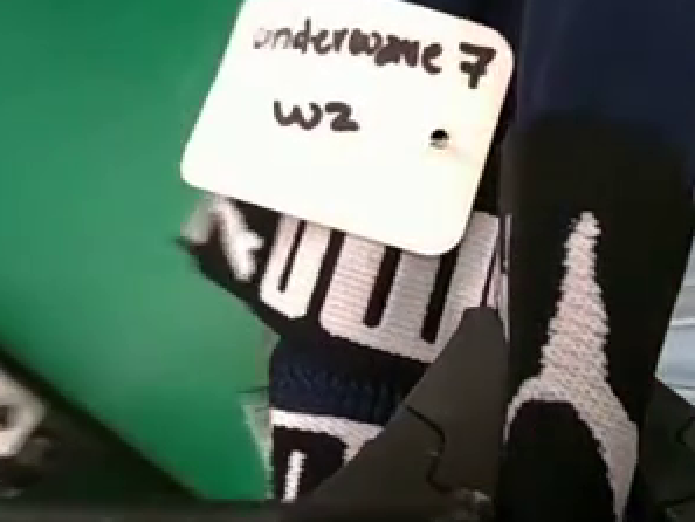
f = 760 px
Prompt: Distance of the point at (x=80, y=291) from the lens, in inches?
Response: 12.2 in

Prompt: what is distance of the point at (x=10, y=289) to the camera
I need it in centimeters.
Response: 31.4 cm

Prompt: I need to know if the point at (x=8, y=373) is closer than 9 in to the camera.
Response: no

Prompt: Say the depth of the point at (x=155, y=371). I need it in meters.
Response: 0.306 m

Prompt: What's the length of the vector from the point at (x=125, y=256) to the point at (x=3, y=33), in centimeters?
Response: 10.2 cm

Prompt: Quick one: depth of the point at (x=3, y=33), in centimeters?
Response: 31.3 cm

